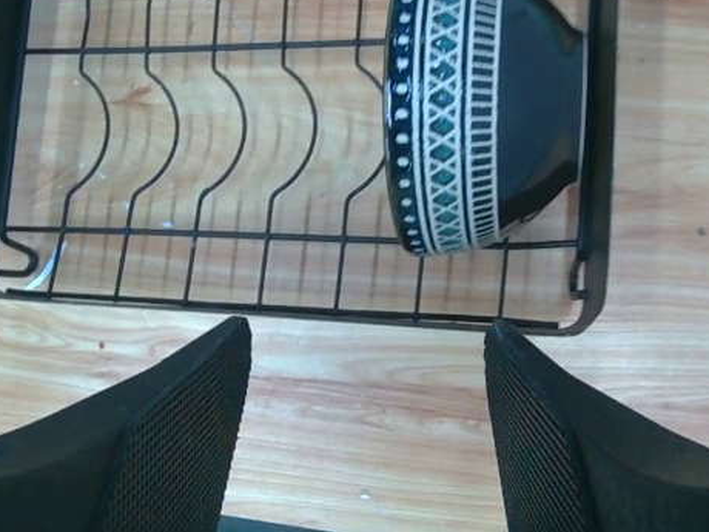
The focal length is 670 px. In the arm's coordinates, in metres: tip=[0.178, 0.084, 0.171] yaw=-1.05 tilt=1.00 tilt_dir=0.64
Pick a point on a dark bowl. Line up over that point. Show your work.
Dark bowl: pixel (486, 53)
Spot straight below the gripper: (442, 331)
Gap right in the image ~ 0.027 m
Gap up in the image ~ 0.084 m
Image right, in the arm's axes = (cos(yaw), sin(yaw)) = (cos(-1.05), sin(-1.05)) = (0.498, -0.867)
Image up, in the arm's axes = (-sin(yaw), cos(yaw)) = (0.867, 0.498)
Move = gap right * image right + gap up * image up = 0.027 * (0.498, -0.867) + 0.084 * (0.867, 0.498) = (0.086, 0.018) m
Target = tip + move = (0.178, 0.084) + (0.086, 0.018) = (0.264, 0.102) m
Length of the move = sqrt(0.086**2 + 0.018**2) = 0.088 m
Lined up to begin with (within 0.02 m)? 0.088 >= 0.02, so no
